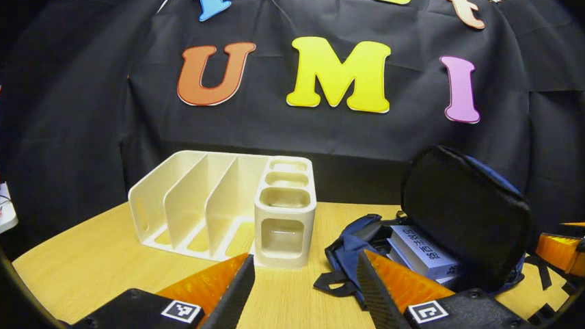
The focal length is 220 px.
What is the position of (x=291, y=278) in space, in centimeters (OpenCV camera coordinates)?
(-0.6, 21.8, 31.8)

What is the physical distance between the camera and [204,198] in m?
0.503

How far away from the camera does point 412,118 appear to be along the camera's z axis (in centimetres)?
60.9

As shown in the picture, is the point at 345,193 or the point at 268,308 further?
the point at 345,193

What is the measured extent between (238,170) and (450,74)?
77.4 centimetres

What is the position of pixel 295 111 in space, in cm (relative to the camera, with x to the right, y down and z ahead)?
(0.8, -19.6, 68.8)

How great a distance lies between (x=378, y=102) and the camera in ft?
2.114

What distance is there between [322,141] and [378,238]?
1.307 feet

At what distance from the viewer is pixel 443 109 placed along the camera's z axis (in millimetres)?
567

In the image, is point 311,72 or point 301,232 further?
point 311,72

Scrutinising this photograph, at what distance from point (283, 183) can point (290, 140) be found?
289mm

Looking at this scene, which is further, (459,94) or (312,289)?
(459,94)

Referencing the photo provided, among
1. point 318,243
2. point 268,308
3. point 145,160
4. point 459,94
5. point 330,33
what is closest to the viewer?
point 268,308

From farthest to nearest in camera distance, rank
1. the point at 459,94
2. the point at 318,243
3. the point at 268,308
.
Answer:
the point at 459,94 → the point at 318,243 → the point at 268,308

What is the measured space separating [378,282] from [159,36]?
3.638ft

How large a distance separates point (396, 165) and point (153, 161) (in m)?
0.922

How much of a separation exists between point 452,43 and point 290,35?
24.27 inches

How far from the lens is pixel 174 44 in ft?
2.186

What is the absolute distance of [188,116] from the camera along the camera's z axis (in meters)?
0.708

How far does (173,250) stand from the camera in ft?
1.117

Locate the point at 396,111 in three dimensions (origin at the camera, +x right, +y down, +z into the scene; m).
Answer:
(0.335, -0.201, 0.629)

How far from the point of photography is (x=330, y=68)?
0.651 m

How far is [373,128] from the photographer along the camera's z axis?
0.654 m
